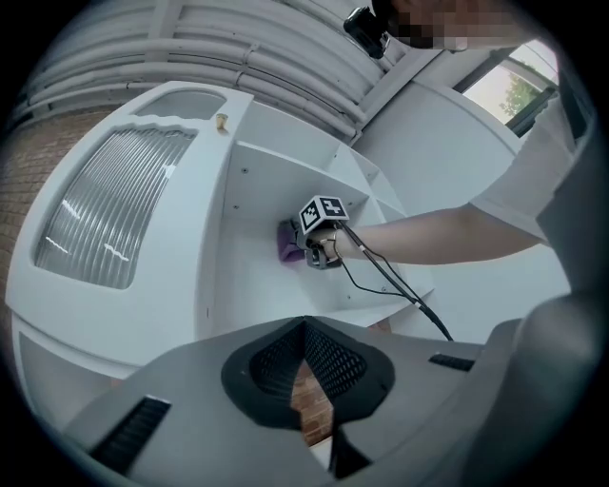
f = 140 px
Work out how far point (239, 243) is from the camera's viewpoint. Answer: 39.6 cm
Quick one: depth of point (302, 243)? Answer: 32.6 cm
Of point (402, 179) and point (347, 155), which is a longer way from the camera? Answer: point (402, 179)
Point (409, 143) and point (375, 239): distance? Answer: 109.1 cm
